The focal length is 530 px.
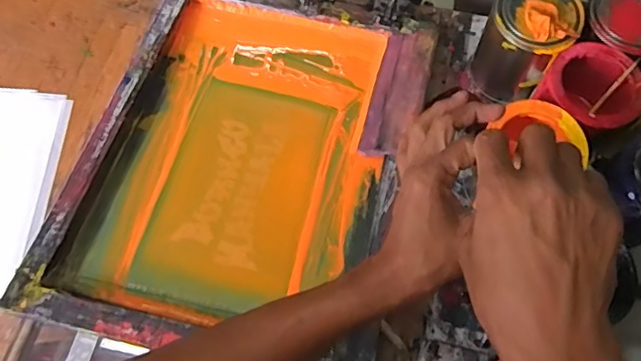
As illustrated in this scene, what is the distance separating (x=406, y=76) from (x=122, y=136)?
0.379m

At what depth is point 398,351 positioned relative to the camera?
0.597 meters

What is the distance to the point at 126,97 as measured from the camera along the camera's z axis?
70.6 centimetres

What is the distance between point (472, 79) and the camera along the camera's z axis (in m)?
0.747

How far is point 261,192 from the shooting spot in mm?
681

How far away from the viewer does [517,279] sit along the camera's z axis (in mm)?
276

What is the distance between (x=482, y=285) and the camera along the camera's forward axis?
11.35 inches

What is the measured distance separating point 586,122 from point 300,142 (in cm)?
35.3

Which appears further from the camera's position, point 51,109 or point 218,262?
point 51,109

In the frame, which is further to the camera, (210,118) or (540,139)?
(210,118)

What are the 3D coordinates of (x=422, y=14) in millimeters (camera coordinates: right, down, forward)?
(156, -255, 782)

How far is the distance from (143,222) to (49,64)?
12.01 inches

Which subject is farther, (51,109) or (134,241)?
(51,109)

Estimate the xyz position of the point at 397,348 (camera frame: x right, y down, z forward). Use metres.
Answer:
(0.085, 0.182, 0.596)

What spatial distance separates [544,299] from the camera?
26.7 cm

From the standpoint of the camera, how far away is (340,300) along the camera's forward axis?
15.36 inches

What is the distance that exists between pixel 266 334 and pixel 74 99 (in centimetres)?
53.3

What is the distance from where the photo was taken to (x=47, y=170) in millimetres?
727

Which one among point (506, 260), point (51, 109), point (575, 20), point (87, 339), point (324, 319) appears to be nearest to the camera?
point (506, 260)

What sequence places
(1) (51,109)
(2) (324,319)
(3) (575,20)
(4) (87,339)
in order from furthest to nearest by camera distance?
(1) (51,109) > (4) (87,339) > (3) (575,20) > (2) (324,319)

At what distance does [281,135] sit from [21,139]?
1.147ft

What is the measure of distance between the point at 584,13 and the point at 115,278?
641 millimetres

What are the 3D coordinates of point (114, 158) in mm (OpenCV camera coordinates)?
(-259, -30, 692)
